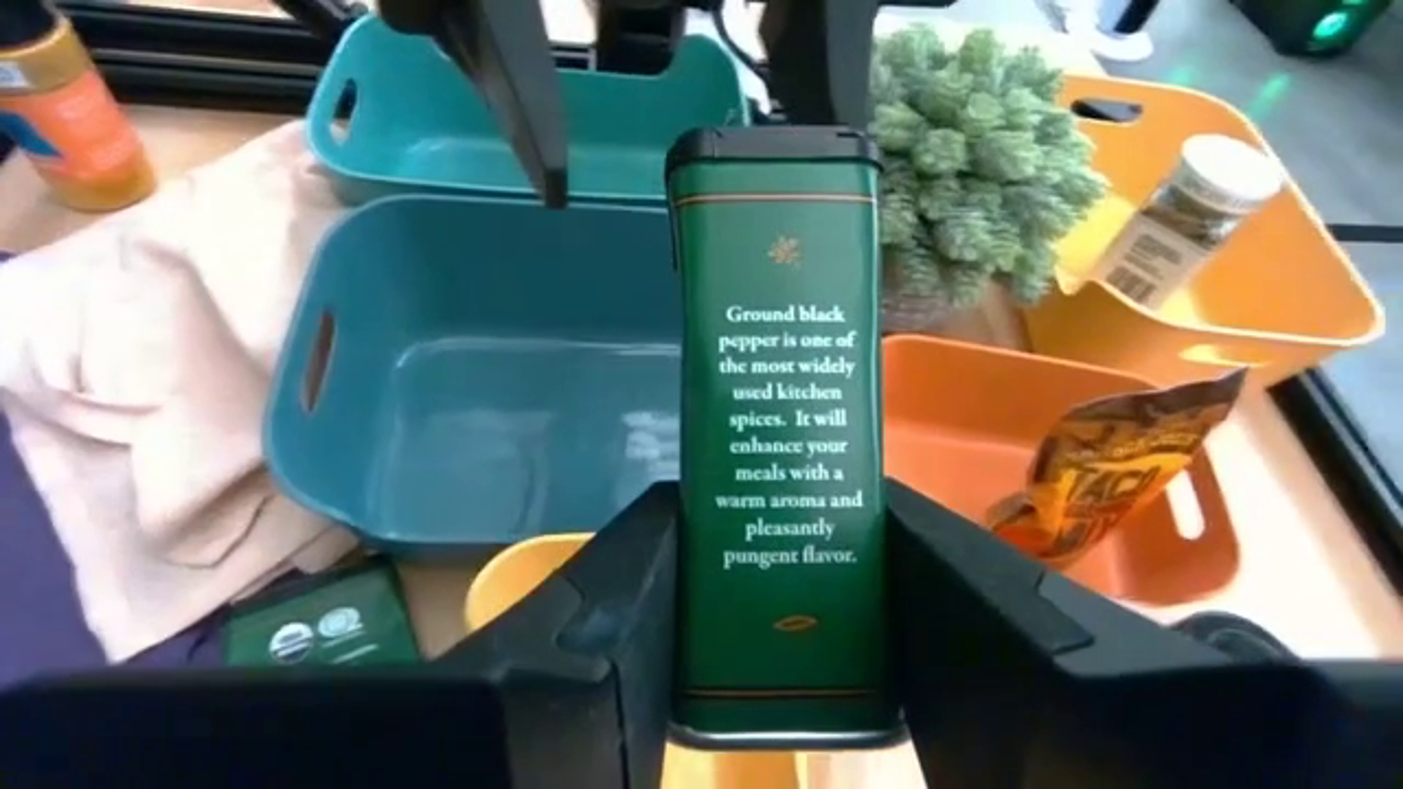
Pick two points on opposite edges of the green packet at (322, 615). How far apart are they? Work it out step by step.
Physical span ≈ 5.9 cm
Opposite edges: (228, 623), (405, 609)
Apparent span = √((405 − 228)² + (623 − 609)²) = 178 px
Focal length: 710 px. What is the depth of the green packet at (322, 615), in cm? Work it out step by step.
Depth = focal length × physical span / apparent span = 710 × 5.9 / 178 = 23.5 cm
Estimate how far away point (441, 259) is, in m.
0.316
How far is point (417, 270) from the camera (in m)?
0.316
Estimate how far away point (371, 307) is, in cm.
30.4
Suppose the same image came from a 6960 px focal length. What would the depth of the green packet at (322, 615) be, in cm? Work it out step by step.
Depth = focal length × physical span / apparent span = 6960 × 5.9 / 178 = 230.7 cm
